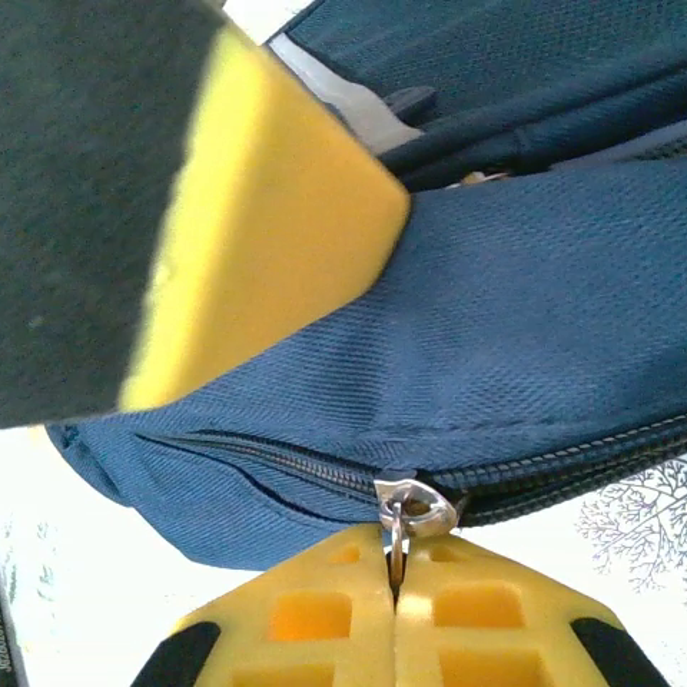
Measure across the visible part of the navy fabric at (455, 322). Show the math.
Real size ≈ 4.0 cm
Edge pixels: (414, 205), (504, 460)
Size in pixels = √((504 - 414)² + (460 - 205)²) = 270 px
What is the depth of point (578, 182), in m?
0.072
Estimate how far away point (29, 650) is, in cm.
30.9
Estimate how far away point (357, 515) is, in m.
0.109
